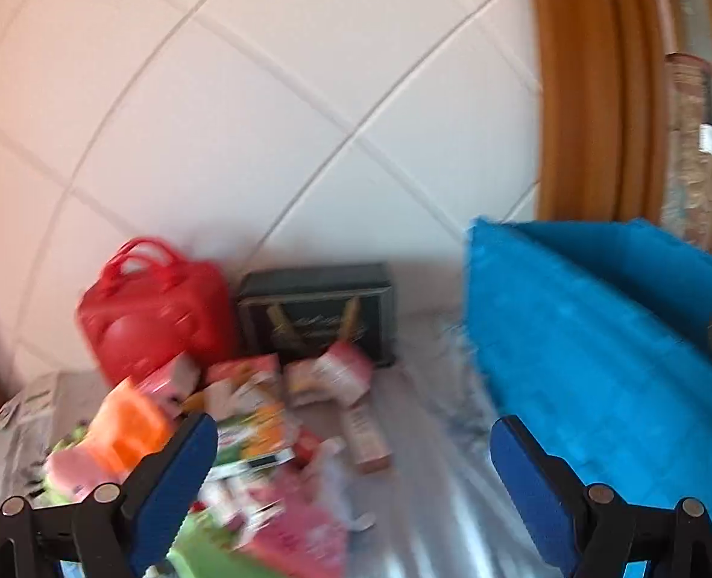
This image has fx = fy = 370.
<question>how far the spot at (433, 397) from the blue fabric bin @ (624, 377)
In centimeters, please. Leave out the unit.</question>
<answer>43.4</answer>
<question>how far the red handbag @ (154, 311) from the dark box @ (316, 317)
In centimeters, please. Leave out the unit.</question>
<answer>32.0</answer>
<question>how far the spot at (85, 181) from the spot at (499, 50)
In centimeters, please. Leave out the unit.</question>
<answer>110.1</answer>
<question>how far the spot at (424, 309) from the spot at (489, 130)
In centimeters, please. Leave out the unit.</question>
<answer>51.8</answer>
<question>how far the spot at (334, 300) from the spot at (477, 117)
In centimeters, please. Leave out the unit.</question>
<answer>60.4</answer>
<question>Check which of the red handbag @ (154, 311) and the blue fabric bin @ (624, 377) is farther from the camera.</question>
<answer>red handbag</answer>
